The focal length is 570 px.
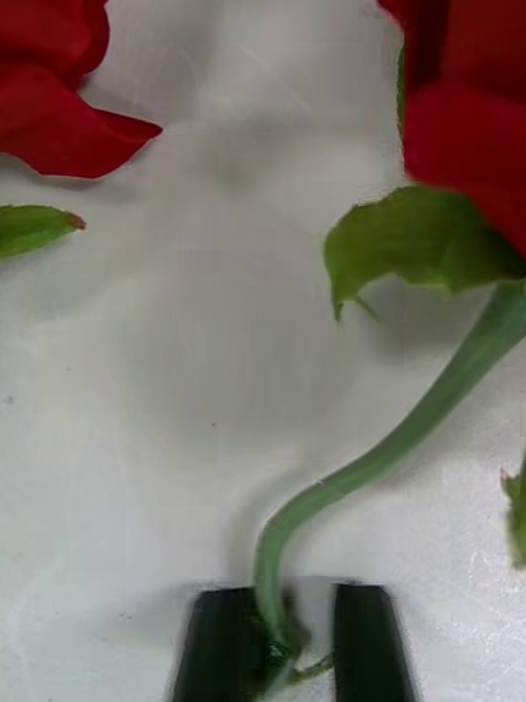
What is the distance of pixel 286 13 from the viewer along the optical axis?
3.23 inches

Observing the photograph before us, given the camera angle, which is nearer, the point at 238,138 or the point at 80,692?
the point at 238,138

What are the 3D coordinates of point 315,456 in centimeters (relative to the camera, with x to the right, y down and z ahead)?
(0.9, 1.7, 9.5)

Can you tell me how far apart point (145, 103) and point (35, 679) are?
0.334 ft

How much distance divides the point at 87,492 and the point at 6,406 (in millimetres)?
20

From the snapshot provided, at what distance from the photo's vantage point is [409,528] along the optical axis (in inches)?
3.79

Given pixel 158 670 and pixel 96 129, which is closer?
pixel 96 129

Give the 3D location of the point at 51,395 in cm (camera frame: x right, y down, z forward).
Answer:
(-3.5, 0.7, 9.6)

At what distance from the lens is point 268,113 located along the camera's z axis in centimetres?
8.5

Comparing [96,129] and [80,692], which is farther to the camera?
[80,692]

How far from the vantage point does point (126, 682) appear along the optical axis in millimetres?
105

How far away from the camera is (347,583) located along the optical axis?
0.324 ft

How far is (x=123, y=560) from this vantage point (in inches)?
3.96

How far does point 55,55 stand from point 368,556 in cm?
8.7

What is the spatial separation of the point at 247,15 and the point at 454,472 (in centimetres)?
7.9

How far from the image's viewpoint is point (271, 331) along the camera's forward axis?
0.09 metres

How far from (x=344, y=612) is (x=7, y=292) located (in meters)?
0.07

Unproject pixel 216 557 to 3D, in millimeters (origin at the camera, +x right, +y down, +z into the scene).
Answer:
(-8, 35, 99)

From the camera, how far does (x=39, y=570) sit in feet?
0.33

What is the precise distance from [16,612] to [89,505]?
0.082 feet

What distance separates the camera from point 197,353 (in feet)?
0.30
